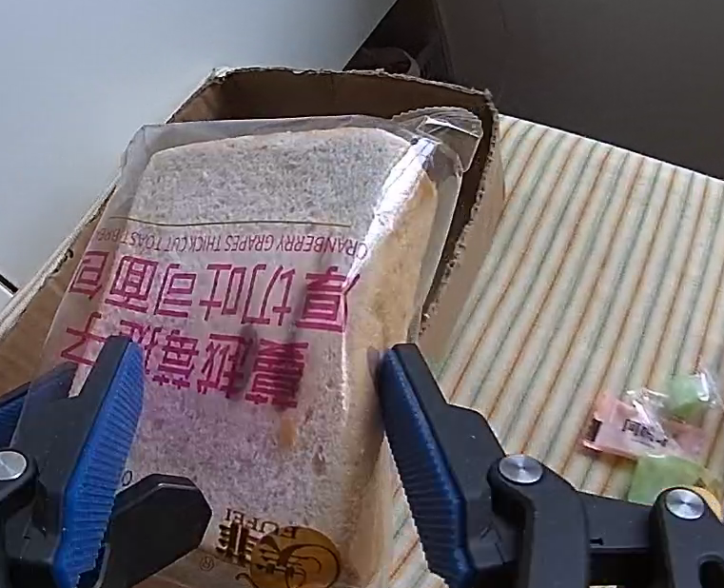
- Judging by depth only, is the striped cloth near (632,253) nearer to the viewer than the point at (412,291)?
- no
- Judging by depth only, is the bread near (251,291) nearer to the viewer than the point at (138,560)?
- no
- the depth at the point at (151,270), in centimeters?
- 12.5 centimeters
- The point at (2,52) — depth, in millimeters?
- 281 millimeters
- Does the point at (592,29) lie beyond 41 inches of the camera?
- no
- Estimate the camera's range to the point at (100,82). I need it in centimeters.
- 35.0 centimeters
